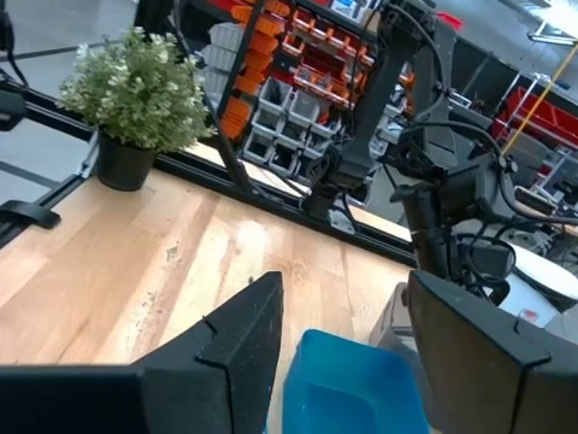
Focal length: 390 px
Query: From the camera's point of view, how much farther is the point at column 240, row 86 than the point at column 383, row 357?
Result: 2.2 m
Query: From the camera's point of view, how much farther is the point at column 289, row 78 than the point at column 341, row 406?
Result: 1.9 m
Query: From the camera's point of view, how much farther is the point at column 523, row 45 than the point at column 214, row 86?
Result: 2.0 m
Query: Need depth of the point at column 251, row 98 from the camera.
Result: 2.7 m
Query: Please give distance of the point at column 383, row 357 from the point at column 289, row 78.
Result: 2.2 m
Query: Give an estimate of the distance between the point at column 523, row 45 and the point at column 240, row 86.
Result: 4.0 m
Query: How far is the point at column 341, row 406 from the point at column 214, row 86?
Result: 2.5 m
